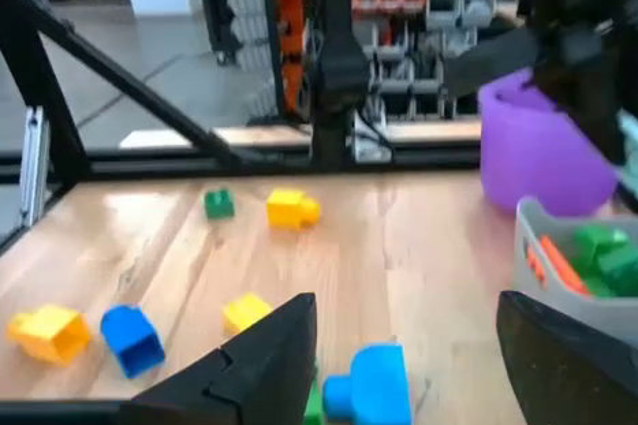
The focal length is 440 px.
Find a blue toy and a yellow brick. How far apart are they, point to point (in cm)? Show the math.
Blue toy: pixel (368, 392), depth ≈ 29.3 cm
Yellow brick: pixel (249, 308), depth ≈ 37.3 cm
Difference in the image plane ≈ 10.8 cm
Depth difference = 37.3 - 29.3 = 8.0 cm
Distance = √(difference in the image plane² + depth difference²) = √(10.8² + 8.0²) = 13.4 cm
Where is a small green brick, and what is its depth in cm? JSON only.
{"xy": [219, 198], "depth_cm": 52.8}
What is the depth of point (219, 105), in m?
2.96
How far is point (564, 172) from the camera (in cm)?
45.0
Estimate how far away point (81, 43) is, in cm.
51.7
